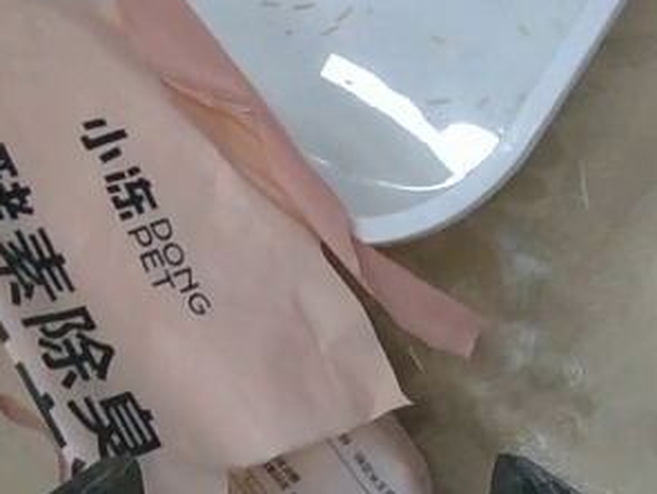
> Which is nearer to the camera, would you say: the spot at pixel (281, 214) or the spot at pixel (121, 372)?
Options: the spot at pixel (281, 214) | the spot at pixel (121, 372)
the spot at pixel (121, 372)
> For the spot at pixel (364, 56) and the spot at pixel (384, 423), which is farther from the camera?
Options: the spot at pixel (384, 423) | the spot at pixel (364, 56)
the spot at pixel (364, 56)
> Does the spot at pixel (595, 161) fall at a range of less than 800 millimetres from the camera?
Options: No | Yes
Yes
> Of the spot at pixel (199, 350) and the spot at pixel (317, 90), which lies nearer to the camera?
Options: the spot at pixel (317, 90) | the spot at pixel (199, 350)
the spot at pixel (199, 350)
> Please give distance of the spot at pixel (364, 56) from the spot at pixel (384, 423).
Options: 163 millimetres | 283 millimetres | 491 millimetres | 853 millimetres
163 millimetres
